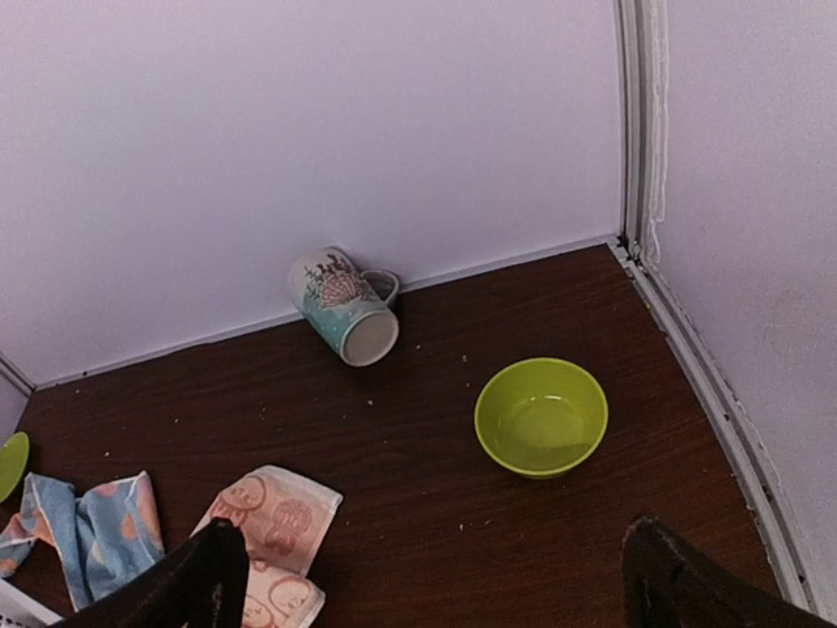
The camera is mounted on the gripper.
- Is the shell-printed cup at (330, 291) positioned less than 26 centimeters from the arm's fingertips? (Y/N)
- N
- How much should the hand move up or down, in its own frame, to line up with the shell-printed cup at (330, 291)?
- down: 8.7 centimeters
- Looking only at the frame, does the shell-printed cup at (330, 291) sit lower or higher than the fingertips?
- higher
